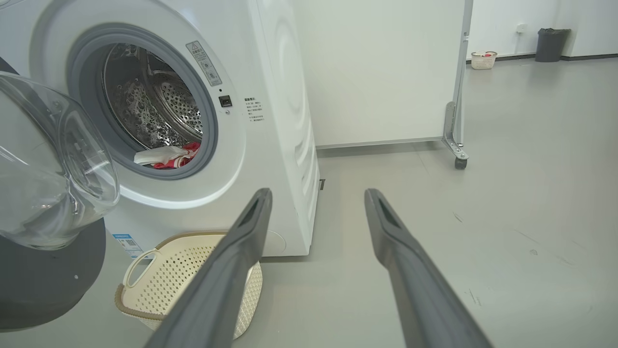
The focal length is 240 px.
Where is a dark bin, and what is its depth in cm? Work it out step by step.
Position in the image: (552, 44)
Edge pixels: (551, 61), (554, 29)
Apparent span = sqrt((554 - 551)^2 + (61 - 29)^2) = 32 px
Real span: about 28.2 cm
Depth = focal length * real span / apparent span = 240 * 28.2 / 32 = 211.5 cm
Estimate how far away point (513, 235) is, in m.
0.665
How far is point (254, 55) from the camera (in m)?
0.392
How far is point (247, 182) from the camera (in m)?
0.540
